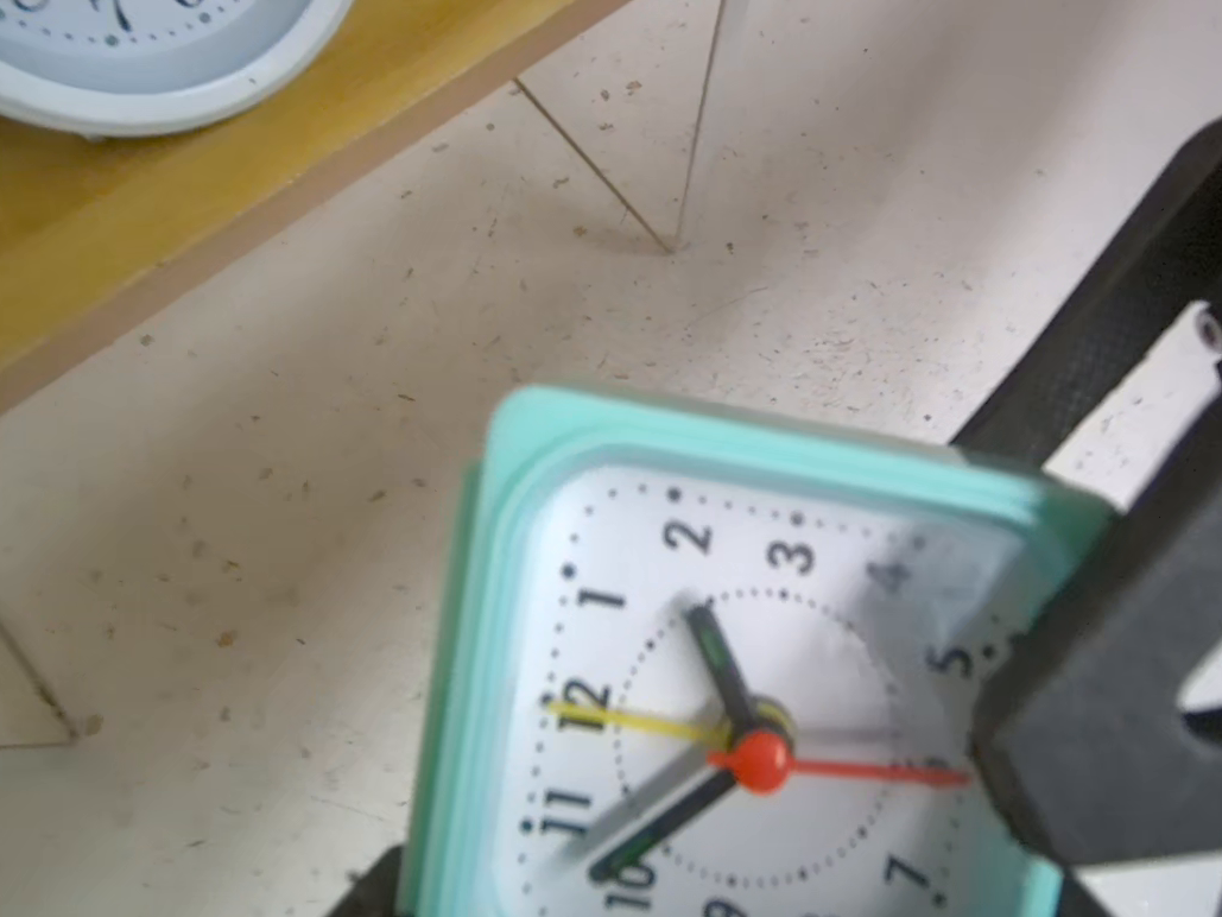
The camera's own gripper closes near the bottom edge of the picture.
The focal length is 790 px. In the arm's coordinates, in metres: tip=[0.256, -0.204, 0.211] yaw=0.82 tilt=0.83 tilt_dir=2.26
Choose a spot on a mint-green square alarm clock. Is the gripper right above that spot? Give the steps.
Mint-green square alarm clock: pixel (689, 580)
Going straight down, the gripper lands at: (720, 887)
Error right in the image ~ -0.008 m
Error up in the image ~ 0.026 m
Image right, in the arm's axes = (cos(yaw), sin(yaw)) = (cos(0.82), sin(0.82)) = (0.682, 0.731)
Image up, in the arm's axes = (-sin(yaw), cos(yaw)) = (-0.731, 0.682)
Move = error right * image right + error up * image up = -0.008 * (0.682, 0.731) + 0.026 * (-0.731, 0.682) = (-0.024, 0.012) m
New position = tip + move = (0.256, -0.204) + (-0.024, 0.012) = (0.232, -0.192) m
Distance to move = sqrt((-0.024)**2 + 0.012**2) = 0.027 m
Lined up (within 0.02 m)? 0.027 >= 0.02, so no
